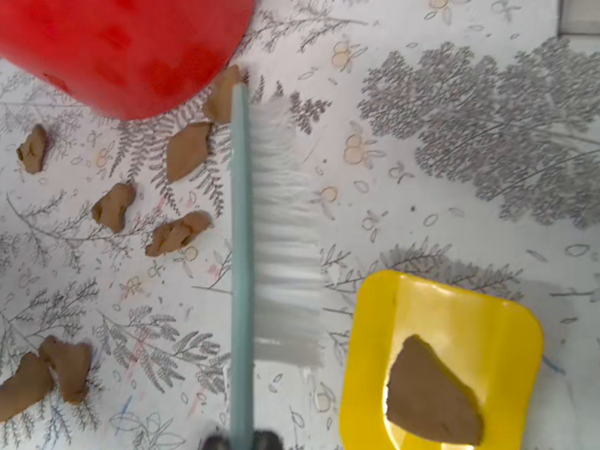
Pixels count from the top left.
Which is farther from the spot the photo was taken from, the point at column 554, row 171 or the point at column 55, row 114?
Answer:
The point at column 55, row 114 is the more distant one.
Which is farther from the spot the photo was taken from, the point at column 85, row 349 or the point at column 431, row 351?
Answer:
The point at column 85, row 349 is the more distant one.
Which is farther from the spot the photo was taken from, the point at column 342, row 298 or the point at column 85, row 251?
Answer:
The point at column 85, row 251 is the more distant one.
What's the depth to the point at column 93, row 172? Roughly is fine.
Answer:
I'd estimate 35 cm.
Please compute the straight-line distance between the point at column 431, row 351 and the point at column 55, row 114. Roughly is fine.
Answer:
Best guess: 32 cm.
